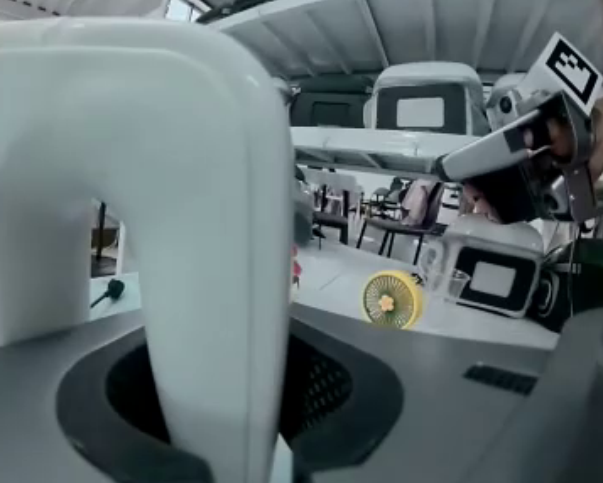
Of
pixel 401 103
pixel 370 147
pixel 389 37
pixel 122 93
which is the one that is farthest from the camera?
pixel 389 37

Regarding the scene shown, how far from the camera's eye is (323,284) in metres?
0.75

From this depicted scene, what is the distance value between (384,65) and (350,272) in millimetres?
832

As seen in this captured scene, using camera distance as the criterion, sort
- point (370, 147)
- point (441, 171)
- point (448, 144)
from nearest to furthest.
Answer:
point (441, 171)
point (448, 144)
point (370, 147)

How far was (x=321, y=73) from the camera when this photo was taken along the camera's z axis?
1100 mm

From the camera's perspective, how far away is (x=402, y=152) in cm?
53.7

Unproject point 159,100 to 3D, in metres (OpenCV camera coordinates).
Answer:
(-0.029, -0.029, 0.041)

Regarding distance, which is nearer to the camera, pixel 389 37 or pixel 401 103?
pixel 401 103

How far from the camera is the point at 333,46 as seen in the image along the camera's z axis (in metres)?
0.82

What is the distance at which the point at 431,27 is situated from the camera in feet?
2.07

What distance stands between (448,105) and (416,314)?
1.765 feet

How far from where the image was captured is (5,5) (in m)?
0.81

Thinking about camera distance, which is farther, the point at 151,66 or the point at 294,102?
the point at 294,102

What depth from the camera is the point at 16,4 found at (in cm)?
91.2

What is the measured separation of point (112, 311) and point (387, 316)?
0.39 m

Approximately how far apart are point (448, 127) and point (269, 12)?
2.034 feet

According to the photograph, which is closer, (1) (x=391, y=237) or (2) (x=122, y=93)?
(2) (x=122, y=93)

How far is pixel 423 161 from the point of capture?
22.86 inches

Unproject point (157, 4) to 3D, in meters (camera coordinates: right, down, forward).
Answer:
(-1.346, -2.421, 1.579)

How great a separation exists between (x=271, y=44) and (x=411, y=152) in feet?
2.46

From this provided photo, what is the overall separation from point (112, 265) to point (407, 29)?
2.28 m

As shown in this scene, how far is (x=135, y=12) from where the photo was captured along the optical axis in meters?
1.70

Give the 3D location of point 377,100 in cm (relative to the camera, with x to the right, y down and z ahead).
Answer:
(23.5, -37.9, 66.3)
